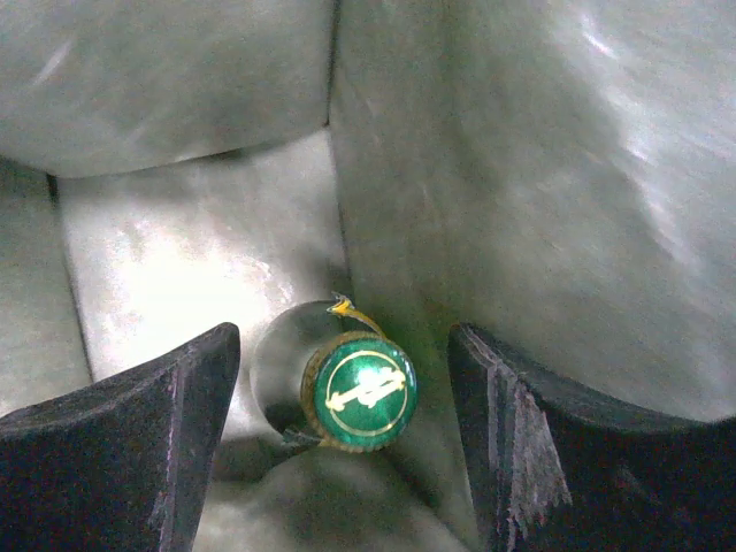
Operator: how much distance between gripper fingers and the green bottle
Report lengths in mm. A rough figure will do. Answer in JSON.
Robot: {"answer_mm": 46}
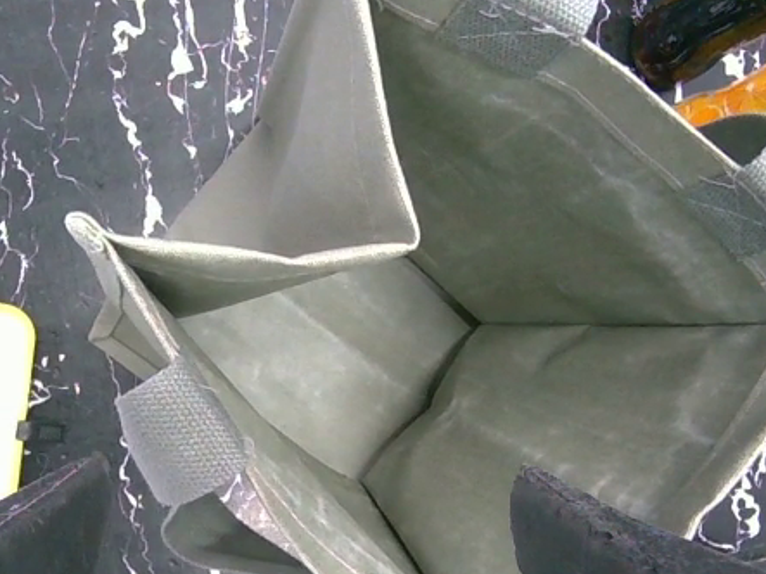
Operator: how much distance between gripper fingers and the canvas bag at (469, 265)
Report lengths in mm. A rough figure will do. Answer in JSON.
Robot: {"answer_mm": 329}
